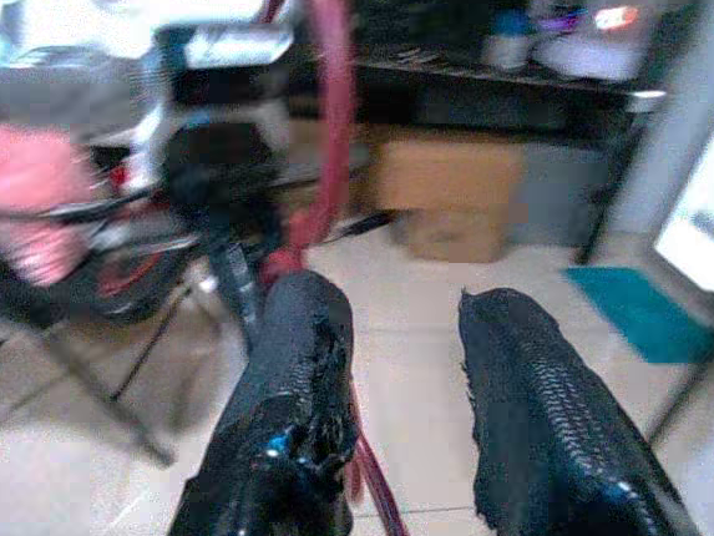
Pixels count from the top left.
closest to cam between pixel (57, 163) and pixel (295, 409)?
pixel (295, 409)
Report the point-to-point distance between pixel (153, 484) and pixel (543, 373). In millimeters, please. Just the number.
1068
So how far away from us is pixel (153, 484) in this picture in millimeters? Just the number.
973
